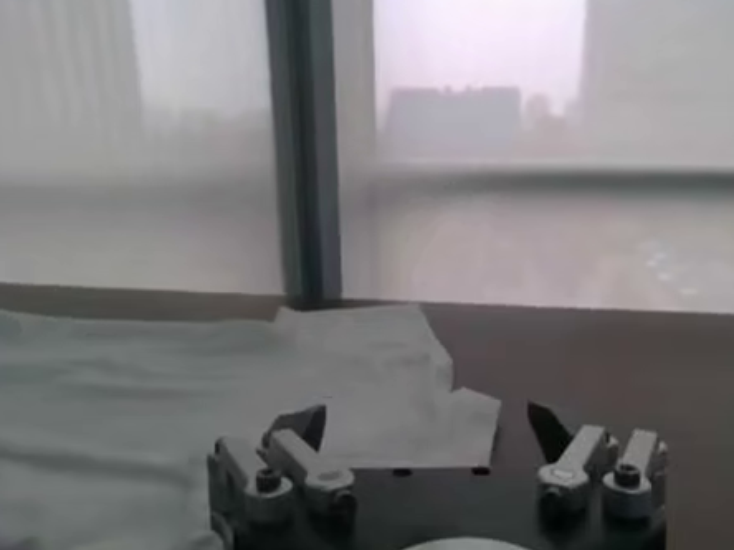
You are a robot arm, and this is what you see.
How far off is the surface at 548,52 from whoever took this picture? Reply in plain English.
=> About 65.0 cm.
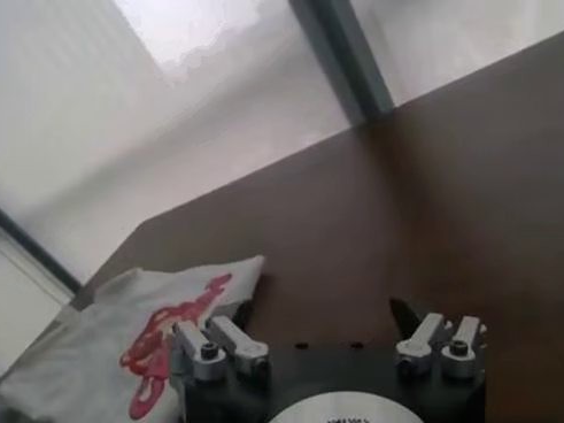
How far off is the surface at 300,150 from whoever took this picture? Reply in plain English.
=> About 57.5 cm.
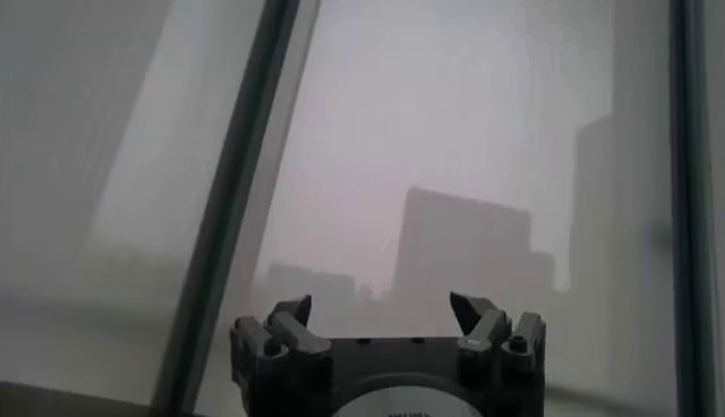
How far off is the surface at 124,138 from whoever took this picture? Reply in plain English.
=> About 99.0 cm.
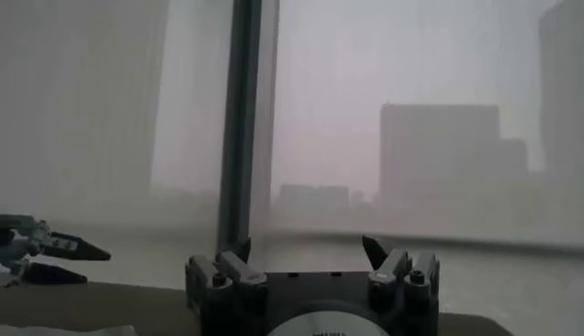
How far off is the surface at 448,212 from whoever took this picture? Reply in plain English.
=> About 90.4 cm.
